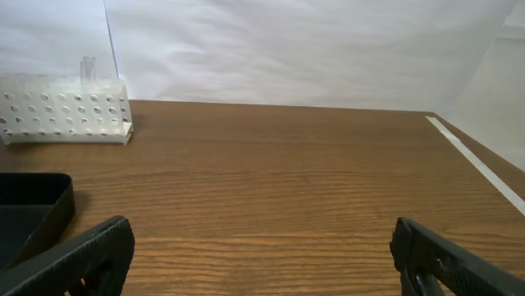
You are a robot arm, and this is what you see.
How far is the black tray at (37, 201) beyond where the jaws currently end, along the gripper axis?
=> That'd be 17.1 centimetres.
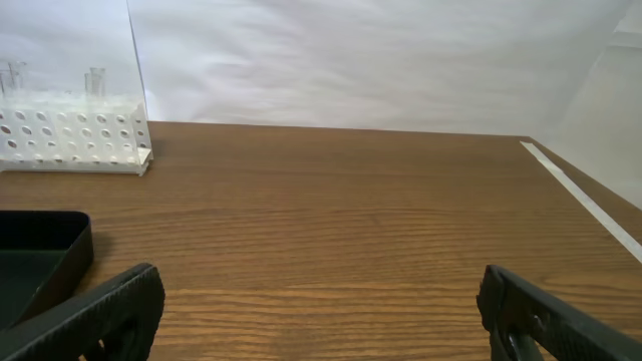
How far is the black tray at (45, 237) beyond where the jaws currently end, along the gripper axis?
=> That'd be 17.3 centimetres.
